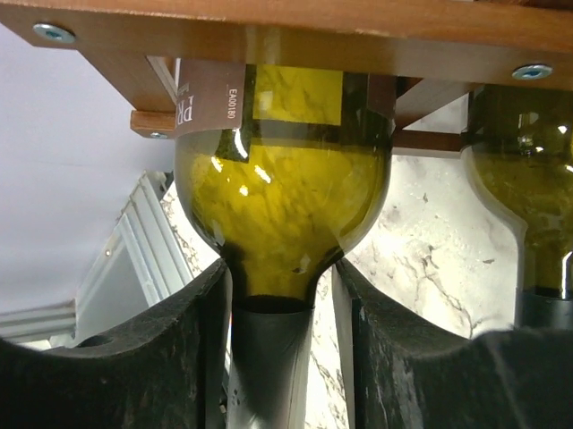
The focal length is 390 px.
Query: How far must I translate sideways so my jaws align with the wooden wine rack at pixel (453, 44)?
Result: I'd say 3.6 cm right.
Query: Give the lateral move that would center the gripper on the wine bottle at pixel (286, 127).
Result: It's 0.2 cm right.
